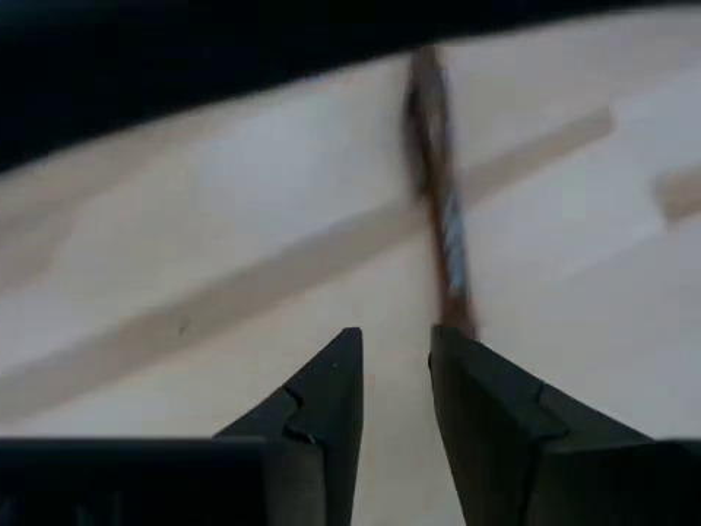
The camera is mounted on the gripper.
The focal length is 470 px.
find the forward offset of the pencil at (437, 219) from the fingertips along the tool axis 5.1 centimetres
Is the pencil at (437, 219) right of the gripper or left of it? right
